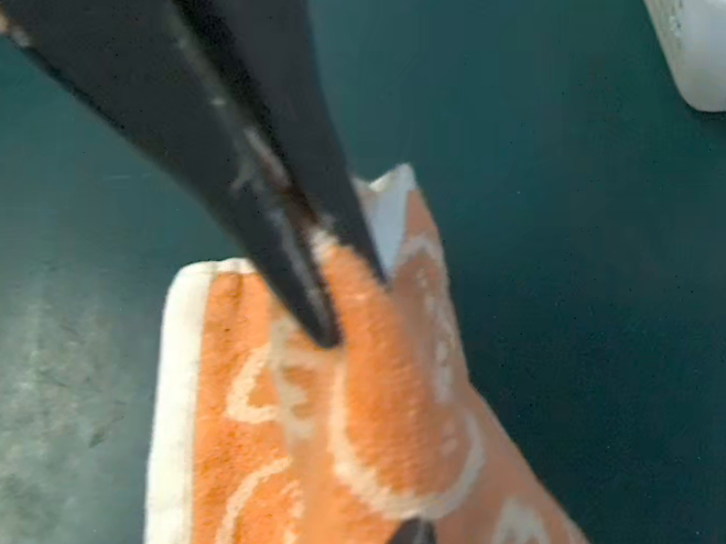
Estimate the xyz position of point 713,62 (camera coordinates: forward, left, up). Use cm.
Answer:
(30.3, -15.6, 8.8)

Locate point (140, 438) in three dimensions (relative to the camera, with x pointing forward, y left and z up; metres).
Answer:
(0.299, 0.068, -0.049)

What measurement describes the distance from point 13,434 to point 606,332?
0.208 metres

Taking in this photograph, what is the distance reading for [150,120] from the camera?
105mm

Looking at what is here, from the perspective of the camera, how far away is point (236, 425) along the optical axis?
28.9 cm

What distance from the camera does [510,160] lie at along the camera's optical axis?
0.347 m

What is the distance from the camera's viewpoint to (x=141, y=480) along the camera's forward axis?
293 millimetres

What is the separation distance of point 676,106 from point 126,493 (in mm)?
279

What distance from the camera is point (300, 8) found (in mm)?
109

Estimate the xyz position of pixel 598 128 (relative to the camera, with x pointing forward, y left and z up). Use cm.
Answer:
(35.3, -11.5, 6.6)

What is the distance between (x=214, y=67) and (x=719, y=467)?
247mm

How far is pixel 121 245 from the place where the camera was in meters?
0.336

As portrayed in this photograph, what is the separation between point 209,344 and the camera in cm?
30.4

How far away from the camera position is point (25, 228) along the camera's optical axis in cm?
34.2

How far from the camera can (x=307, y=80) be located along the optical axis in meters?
0.112
